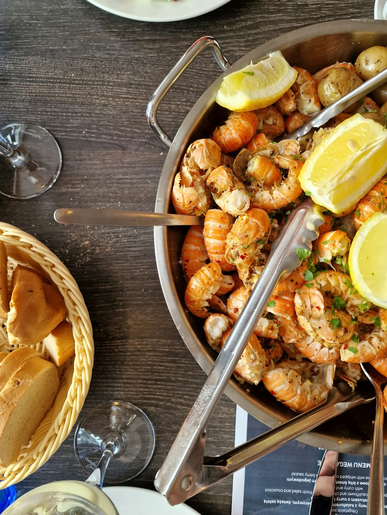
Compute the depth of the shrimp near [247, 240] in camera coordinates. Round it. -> The camera is separated from the shrimp near [247, 240] by 42 cm.
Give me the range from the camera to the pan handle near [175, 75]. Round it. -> The picture puts the pan handle near [175, 75] at a depth of 44 cm.
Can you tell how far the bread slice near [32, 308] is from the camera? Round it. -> The estimated depth of the bread slice near [32, 308] from the camera is 45 cm.
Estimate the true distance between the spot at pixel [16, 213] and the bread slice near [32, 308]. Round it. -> Measured in 3D, the distance from the spot at pixel [16, 213] to the bread slice near [32, 308] is 12 cm.
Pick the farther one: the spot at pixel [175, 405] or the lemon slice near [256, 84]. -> Out of the spot at pixel [175, 405] and the lemon slice near [256, 84], the one further from the camera is the spot at pixel [175, 405].
